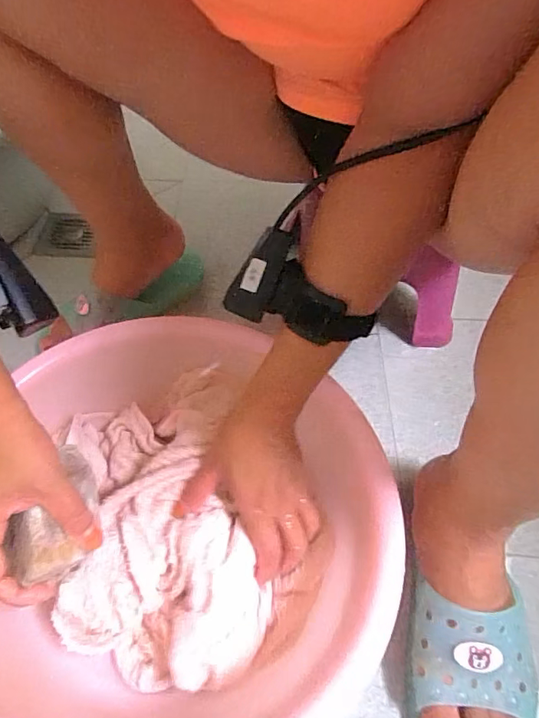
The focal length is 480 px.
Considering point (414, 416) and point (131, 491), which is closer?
point (131, 491)

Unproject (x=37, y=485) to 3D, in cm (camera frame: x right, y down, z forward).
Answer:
(-15.7, 8.5, 30.4)

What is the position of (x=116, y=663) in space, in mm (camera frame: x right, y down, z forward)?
(-129, 254, 387)

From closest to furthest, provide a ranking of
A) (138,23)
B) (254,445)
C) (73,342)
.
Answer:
1. (138,23)
2. (254,445)
3. (73,342)

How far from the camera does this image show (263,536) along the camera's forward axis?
1.298ft

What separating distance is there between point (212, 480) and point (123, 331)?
0.176m

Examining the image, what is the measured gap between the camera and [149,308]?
24.17 inches

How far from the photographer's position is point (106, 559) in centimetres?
38.2

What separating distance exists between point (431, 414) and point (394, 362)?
7.5 centimetres

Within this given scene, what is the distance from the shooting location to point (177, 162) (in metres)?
0.811

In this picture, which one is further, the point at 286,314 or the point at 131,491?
the point at 131,491

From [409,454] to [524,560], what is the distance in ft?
0.447

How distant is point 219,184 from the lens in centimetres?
83.2

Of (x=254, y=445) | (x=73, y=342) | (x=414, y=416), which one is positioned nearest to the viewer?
(x=254, y=445)

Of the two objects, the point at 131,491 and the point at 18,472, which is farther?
the point at 131,491

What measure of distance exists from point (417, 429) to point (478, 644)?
0.219 metres

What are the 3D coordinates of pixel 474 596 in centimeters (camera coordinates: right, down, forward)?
(15.6, 18.5, 39.5)

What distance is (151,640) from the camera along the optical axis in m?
0.386

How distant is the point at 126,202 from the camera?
0.507 m

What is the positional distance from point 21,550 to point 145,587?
10.8cm

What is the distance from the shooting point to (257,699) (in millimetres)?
376

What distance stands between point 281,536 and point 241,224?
592 millimetres

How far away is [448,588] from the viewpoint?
399 mm
